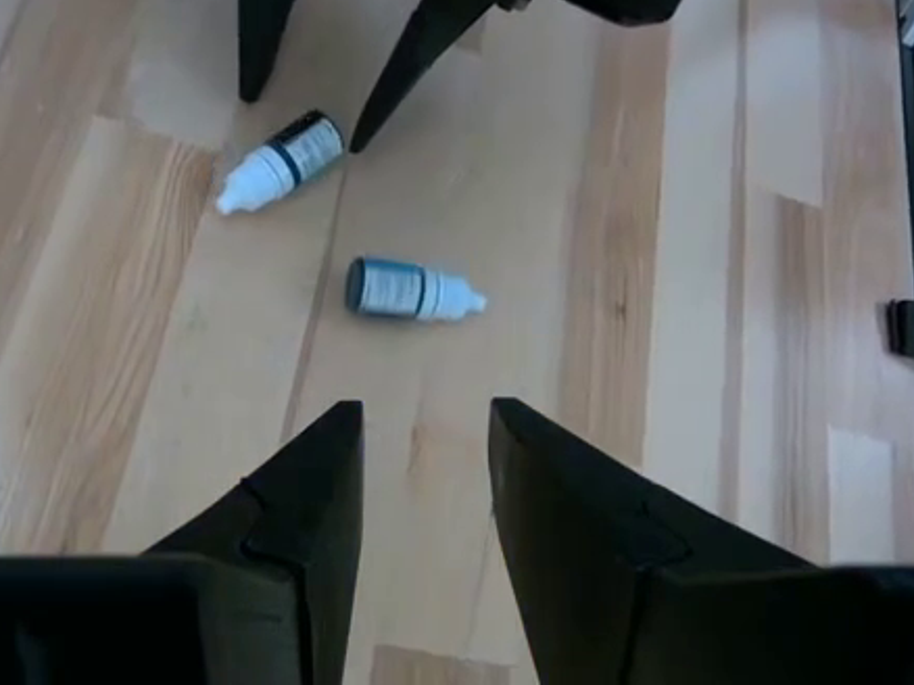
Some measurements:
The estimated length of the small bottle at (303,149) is 5.0 cm.
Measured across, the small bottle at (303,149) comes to 1.7 cm.
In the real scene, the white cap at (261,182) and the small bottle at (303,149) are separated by 1.9 cm, point to point.
